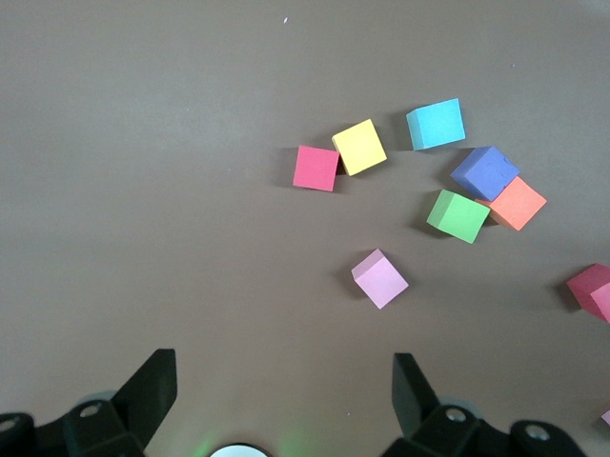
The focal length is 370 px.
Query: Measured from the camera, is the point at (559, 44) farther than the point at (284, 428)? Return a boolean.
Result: false
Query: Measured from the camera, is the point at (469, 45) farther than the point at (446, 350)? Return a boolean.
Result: false
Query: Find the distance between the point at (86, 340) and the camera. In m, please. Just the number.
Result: 0.672
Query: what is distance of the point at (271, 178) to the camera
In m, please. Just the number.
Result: 0.612
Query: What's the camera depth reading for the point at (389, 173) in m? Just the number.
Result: 0.607
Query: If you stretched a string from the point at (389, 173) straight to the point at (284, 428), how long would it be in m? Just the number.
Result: 0.509
